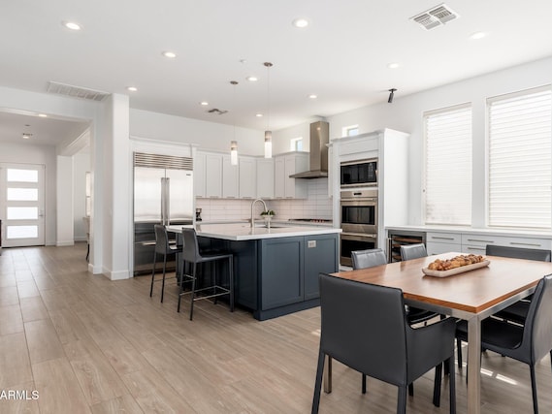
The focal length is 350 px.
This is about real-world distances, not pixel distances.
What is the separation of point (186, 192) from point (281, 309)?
3397 millimetres

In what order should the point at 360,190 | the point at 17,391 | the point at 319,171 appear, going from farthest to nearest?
the point at 319,171 → the point at 360,190 → the point at 17,391

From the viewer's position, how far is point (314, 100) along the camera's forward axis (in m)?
5.83

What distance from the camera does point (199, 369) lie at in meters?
2.56

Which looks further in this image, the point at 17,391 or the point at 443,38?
the point at 443,38

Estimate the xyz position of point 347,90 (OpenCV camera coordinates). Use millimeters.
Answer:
(1087, -1760, 5333)

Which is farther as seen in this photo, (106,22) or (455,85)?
(455,85)

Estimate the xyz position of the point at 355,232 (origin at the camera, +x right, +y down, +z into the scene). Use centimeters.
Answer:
(127, 40, 561)

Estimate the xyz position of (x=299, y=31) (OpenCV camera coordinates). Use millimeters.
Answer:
(232, -1739, 3498)

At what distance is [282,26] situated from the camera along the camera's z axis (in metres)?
3.41

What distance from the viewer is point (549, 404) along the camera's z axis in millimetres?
2097

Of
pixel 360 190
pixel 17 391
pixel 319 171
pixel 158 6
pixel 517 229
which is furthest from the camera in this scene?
pixel 319 171

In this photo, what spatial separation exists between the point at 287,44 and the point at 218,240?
2.35 metres

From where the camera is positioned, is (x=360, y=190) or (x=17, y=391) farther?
(x=360, y=190)

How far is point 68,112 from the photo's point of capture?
5.76m

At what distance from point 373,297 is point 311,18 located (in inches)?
108

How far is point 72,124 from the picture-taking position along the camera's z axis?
300 inches

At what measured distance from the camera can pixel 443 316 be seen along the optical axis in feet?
8.94

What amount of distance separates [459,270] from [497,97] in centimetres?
340

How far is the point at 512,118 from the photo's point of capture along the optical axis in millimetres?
4490

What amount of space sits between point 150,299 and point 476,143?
477 cm

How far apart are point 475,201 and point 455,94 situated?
154 cm

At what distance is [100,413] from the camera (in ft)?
6.63
